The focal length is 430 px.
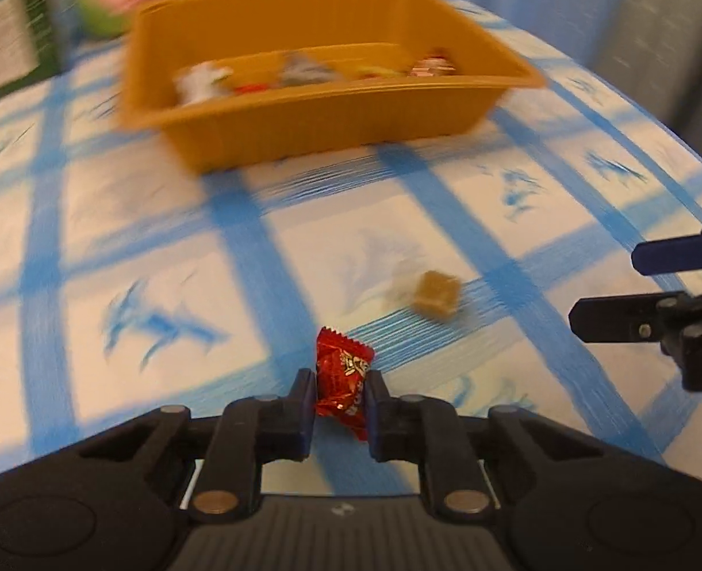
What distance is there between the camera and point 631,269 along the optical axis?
0.238 meters

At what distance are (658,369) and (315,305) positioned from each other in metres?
0.196

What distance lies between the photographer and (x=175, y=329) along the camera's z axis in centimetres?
19.0

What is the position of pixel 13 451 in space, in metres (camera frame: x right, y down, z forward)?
(-0.154, 0.078, 0.140)

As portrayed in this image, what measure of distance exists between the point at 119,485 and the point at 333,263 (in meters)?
0.172

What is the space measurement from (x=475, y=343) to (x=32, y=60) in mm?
487

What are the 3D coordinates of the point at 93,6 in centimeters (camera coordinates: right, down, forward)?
(-30.1, -32.6, 35.5)

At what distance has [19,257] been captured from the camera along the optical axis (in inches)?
8.01

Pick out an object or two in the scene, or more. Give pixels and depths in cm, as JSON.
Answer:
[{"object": "red sweet", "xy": [343, 380], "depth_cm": 15.5}]

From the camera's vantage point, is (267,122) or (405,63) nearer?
(267,122)

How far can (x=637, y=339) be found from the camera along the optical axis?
142 mm

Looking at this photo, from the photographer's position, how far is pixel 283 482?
15.4cm

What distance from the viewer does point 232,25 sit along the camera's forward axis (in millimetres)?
324

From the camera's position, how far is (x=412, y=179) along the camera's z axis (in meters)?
0.268

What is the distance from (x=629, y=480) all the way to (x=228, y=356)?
0.540 feet

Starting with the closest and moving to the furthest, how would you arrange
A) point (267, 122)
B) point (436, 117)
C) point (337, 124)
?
point (267, 122)
point (337, 124)
point (436, 117)

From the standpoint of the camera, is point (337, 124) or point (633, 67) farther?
point (633, 67)

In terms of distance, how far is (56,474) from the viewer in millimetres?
58
